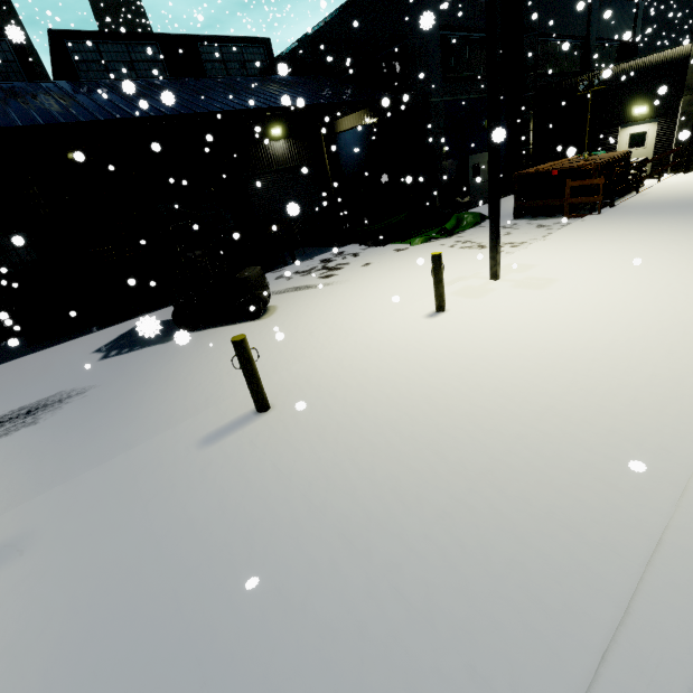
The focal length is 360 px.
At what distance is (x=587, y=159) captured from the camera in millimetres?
12794

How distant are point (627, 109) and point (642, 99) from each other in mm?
598

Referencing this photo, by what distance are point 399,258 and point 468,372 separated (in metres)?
8.27

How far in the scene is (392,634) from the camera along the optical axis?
2.39 meters

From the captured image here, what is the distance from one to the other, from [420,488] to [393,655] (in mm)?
1342

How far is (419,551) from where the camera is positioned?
2.85m

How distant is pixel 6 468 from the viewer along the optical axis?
17.7 ft

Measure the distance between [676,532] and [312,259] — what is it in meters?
14.2

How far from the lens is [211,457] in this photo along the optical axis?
14.6ft

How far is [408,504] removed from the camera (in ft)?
10.7

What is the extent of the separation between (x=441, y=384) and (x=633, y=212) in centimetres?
1142

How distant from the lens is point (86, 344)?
10.4 metres

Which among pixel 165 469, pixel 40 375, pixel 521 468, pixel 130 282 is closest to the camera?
pixel 521 468

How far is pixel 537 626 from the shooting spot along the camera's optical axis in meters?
2.27

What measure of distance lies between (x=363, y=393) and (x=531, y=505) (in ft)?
8.26

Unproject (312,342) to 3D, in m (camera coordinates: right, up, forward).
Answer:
(-0.69, 0.09, 7.41)

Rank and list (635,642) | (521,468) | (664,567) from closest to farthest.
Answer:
1. (635,642)
2. (664,567)
3. (521,468)

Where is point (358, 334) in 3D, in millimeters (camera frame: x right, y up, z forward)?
(245, 235, 6952)

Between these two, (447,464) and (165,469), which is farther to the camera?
(165,469)

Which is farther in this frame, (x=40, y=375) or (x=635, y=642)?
(x=40, y=375)

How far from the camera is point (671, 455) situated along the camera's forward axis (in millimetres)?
3195

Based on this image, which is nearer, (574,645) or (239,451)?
(574,645)

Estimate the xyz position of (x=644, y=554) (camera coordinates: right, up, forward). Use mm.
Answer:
(2121, -1483, 2516)
